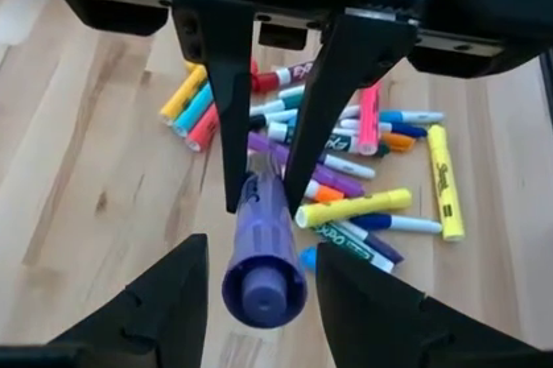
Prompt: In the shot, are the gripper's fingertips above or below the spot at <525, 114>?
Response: below

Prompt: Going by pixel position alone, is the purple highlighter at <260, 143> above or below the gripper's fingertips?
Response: above

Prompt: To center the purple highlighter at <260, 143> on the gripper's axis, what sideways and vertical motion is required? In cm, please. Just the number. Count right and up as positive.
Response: 2.3, -4.6

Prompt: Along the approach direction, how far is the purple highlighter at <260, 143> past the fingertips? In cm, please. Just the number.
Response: 29.9

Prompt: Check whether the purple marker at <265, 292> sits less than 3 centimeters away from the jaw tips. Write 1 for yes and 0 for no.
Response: 1

